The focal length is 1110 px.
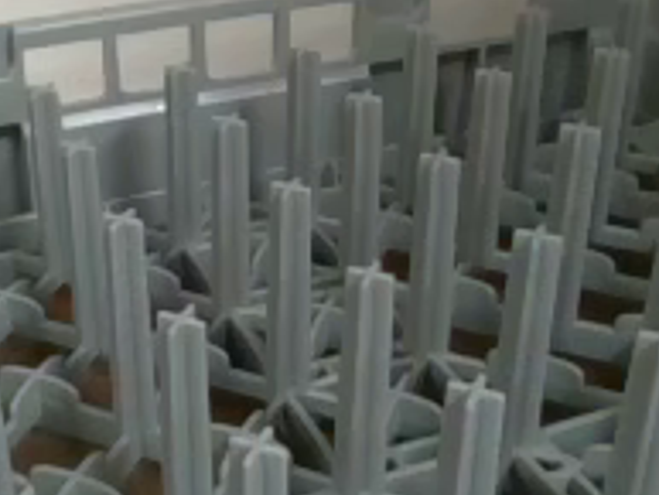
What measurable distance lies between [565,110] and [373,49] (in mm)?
113

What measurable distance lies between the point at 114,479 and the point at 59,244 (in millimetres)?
138

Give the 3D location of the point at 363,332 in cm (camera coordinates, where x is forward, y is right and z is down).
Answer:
(31.1, 0.8, 2.3)

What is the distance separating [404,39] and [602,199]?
0.384 feet

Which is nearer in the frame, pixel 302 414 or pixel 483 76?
pixel 302 414

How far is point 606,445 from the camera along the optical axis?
0.38 m

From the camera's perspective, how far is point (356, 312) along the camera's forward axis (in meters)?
0.31

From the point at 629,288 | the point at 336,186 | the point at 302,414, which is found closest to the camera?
the point at 302,414

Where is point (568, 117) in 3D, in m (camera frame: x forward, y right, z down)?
(0.577, 0.119, -0.066)

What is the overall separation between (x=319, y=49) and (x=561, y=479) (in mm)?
256

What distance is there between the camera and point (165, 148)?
0.49m

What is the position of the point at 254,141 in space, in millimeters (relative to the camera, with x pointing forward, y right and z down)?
(499, -35, -48)

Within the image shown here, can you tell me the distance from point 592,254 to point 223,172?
151mm

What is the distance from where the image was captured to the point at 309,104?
0.49 metres

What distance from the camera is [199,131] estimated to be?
48.7 centimetres

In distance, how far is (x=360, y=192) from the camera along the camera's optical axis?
448mm

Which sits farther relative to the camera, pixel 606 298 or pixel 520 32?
pixel 520 32

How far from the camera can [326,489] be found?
1.122 feet

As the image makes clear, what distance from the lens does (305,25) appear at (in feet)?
1.72

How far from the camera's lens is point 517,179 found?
1.712ft

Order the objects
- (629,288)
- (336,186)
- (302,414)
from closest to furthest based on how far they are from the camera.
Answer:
(302,414) → (629,288) → (336,186)

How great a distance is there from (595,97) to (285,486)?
0.942 ft
